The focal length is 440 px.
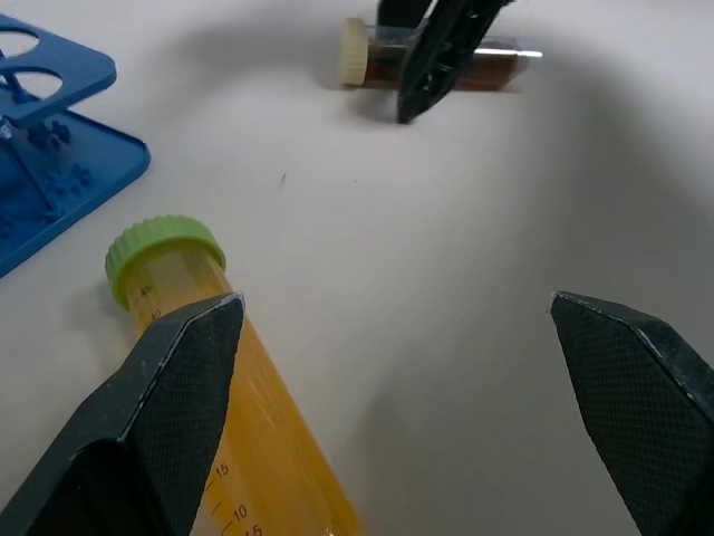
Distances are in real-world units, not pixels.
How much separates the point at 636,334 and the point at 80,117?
21.9 cm

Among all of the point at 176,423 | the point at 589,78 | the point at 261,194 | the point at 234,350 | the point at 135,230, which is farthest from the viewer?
the point at 589,78

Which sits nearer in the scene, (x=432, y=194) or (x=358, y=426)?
(x=358, y=426)

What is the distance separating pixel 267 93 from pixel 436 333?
0.16 m

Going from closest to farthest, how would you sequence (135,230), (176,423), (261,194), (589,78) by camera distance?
(176,423) < (135,230) < (261,194) < (589,78)

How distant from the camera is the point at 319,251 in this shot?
0.16 meters

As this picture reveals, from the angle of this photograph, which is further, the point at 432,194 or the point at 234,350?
the point at 432,194

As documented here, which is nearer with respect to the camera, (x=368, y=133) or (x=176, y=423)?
(x=176, y=423)

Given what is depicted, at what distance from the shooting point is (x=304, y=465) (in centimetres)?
9.9

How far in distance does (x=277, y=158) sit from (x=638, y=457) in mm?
170

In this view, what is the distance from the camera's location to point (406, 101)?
212 mm

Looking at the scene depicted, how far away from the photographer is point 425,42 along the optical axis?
7.67 inches

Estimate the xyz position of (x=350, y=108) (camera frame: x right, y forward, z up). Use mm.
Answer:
(-4, 227, 83)

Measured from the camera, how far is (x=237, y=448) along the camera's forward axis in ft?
0.33

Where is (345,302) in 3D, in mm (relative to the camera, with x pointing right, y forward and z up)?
(-4, 148, -11)

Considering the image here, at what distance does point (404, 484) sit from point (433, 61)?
0.17 m

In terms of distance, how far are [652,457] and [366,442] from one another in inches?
2.72

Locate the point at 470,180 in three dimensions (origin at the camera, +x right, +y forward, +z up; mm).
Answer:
(49, 193, 39)

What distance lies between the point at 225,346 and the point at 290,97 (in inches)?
6.92

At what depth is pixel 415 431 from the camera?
0.396 ft

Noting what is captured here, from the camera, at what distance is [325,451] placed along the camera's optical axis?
117mm

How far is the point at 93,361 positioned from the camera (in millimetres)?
132

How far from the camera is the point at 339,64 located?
0.26 m
